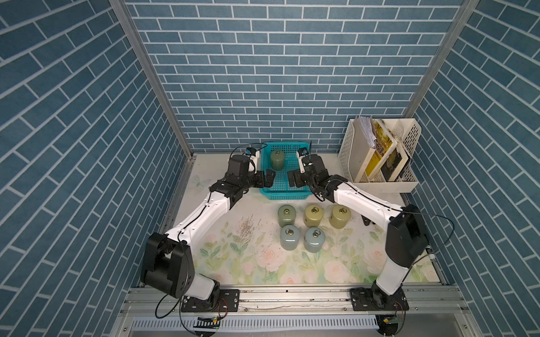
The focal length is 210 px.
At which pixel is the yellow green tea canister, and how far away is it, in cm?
(286, 214), 87.9 cm
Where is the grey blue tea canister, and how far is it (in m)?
(290, 234), 0.822 m
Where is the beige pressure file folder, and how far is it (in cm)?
(362, 151), 84.4 cm
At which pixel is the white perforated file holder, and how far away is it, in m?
(375, 154), 1.018 m
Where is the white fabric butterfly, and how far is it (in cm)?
(196, 179), 112.1 cm
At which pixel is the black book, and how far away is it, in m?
(393, 165), 1.003 m
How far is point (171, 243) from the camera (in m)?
0.45
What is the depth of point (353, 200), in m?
0.57
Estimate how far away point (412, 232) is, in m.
0.51
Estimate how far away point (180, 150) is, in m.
1.19
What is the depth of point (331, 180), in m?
0.65
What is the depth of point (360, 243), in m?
0.90
